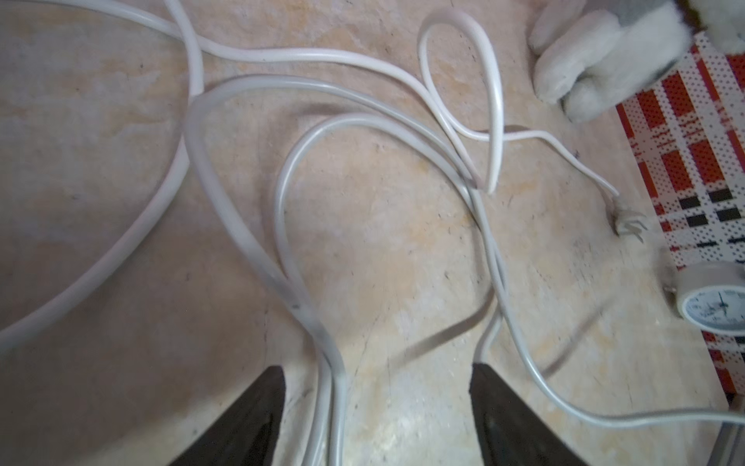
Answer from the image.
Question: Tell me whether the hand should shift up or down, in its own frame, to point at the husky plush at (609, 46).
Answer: up

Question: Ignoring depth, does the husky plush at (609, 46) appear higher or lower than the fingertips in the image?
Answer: higher

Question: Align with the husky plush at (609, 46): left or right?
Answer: right

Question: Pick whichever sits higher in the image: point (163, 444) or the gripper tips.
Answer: the gripper tips

